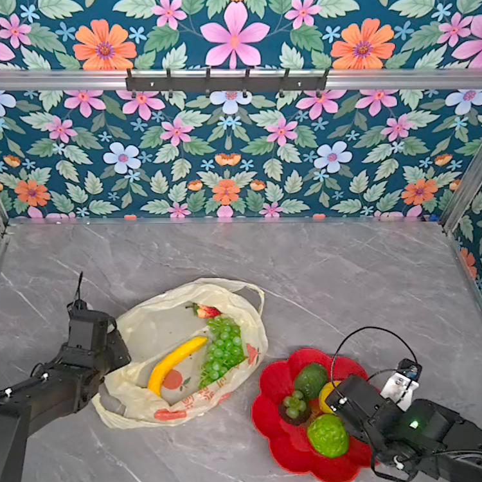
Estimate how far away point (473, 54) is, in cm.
92.6
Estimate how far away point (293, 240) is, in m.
1.199
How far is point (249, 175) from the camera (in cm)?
116.5
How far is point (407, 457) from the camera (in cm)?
56.8
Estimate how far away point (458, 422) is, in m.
0.570
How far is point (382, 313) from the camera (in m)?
1.057
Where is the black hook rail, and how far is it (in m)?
(288, 84), 0.930 m
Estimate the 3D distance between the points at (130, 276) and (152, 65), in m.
0.469
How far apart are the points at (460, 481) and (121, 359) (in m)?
0.555
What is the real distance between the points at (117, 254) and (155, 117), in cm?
34.1
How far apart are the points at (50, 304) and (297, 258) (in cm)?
59.5
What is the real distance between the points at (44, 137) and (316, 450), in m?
0.870
